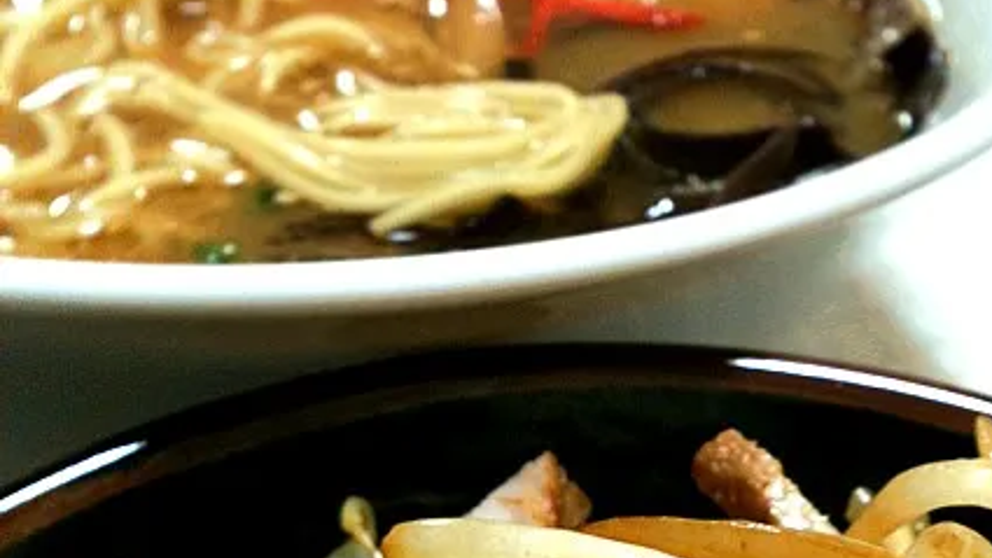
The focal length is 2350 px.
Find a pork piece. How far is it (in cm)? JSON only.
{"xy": [507, 505], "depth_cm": 19.3}
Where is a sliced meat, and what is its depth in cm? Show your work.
Position in the image: (752, 484)
Edge pixels: (699, 449), (834, 531)
Size in pixels = sqrt((834 - 699)**2 + (531 - 449)**2) = 158 px
Actual size ~ 1.3 cm
Distance from the camera = focal length * actual size / size in pixels = 2350 * 1.3 / 158 = 19.3 cm
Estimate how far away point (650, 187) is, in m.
0.259
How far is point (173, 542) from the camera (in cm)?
19.0
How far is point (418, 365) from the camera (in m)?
0.196
